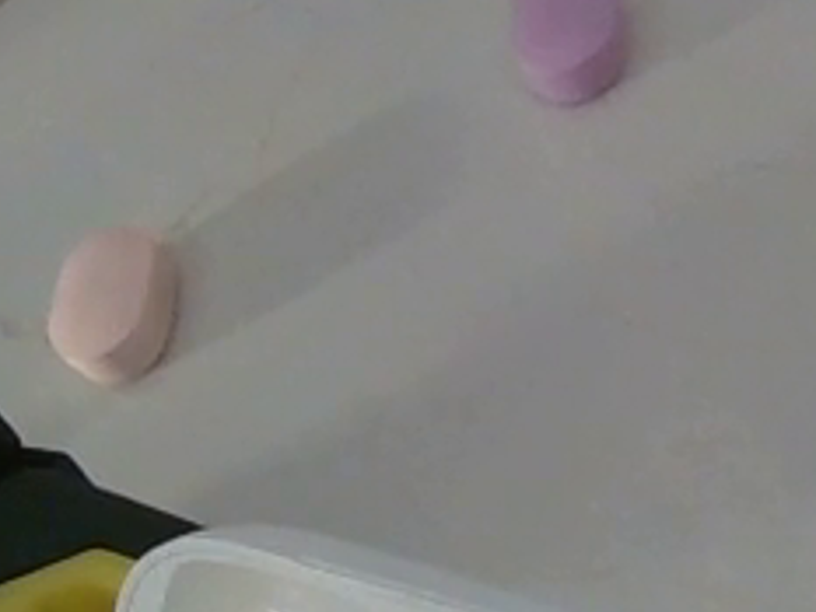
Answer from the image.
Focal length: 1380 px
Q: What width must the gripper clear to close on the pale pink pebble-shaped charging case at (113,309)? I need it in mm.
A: 45
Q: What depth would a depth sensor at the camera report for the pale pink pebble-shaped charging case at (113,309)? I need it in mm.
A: 502
